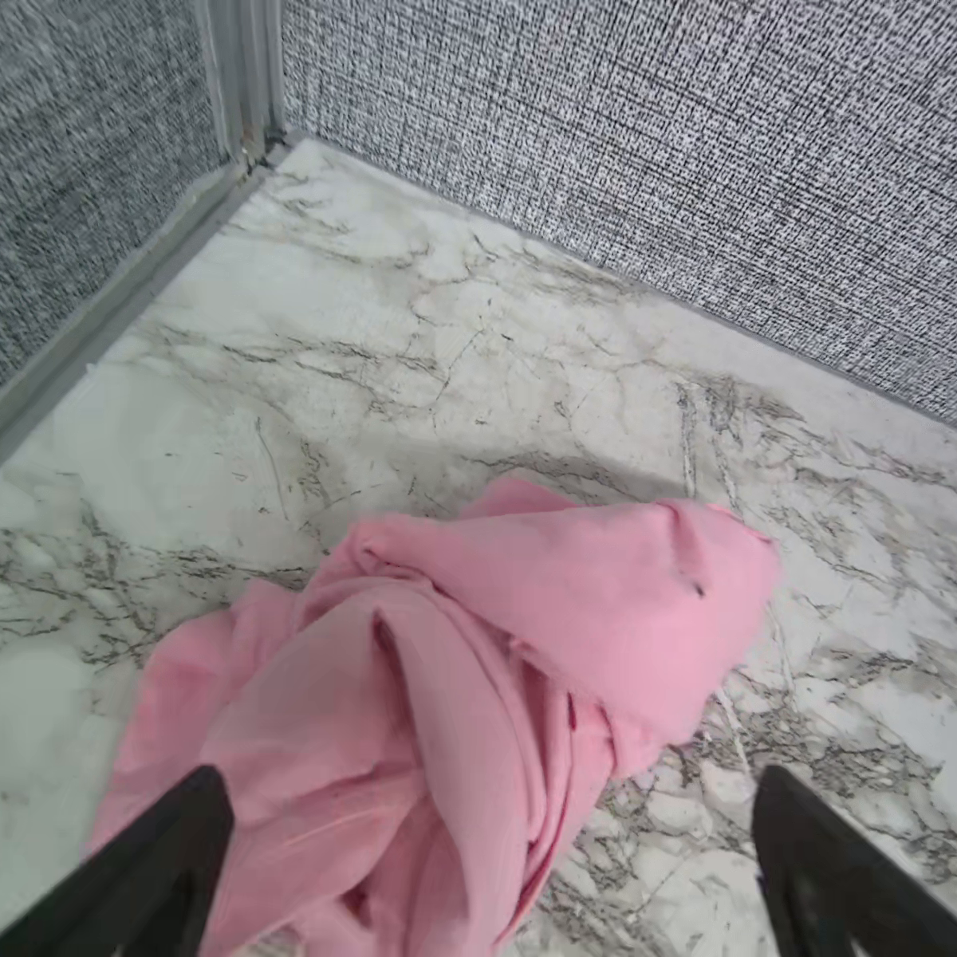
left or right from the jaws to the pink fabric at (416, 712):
left
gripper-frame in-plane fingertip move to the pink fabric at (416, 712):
left 1.9 centimeters, down 4.5 centimeters
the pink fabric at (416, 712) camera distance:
16.7 centimeters
